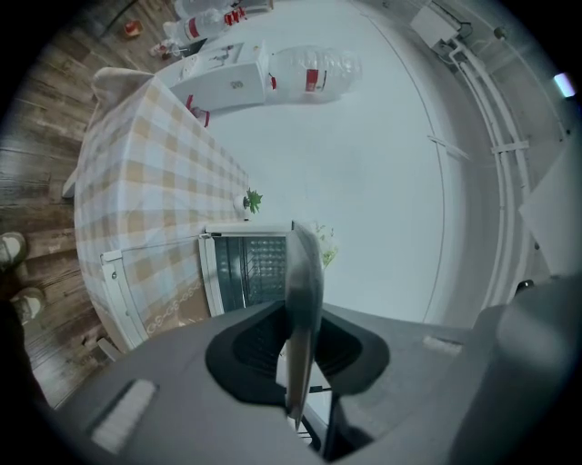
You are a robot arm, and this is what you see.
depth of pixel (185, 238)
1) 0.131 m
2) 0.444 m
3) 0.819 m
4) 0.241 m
4
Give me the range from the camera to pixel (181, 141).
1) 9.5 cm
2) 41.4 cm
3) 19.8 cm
3
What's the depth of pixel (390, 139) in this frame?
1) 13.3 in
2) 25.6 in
2
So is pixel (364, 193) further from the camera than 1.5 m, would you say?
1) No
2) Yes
1
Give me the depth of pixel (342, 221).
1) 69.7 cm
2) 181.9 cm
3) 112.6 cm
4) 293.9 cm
1
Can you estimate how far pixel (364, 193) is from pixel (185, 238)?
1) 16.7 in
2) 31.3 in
2
